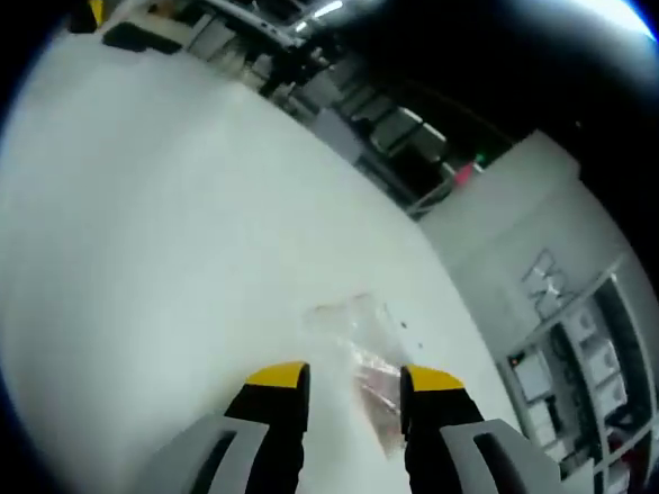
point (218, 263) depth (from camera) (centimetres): 13.0
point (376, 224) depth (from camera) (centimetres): 43.4
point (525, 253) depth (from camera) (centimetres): 183.9
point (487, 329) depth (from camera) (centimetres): 193.3
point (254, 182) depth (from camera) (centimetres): 21.3
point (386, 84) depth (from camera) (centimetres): 399.3
